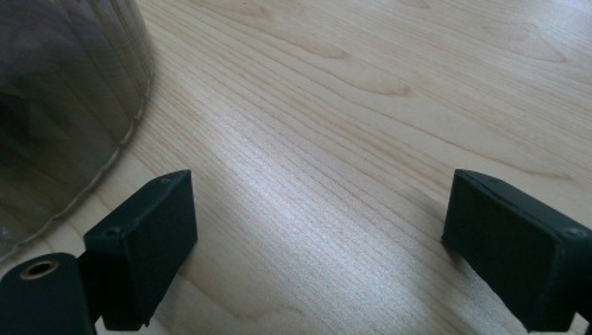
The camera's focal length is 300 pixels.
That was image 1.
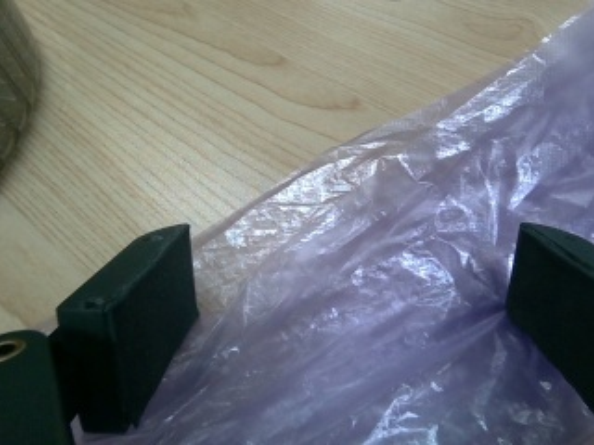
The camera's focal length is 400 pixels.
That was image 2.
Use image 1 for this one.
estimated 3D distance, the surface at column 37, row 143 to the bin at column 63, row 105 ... 0.013 m
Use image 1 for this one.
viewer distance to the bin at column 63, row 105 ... 0.089 m
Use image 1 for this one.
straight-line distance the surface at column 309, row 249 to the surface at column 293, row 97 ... 0.064 m
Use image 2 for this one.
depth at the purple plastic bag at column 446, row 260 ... 0.104 m
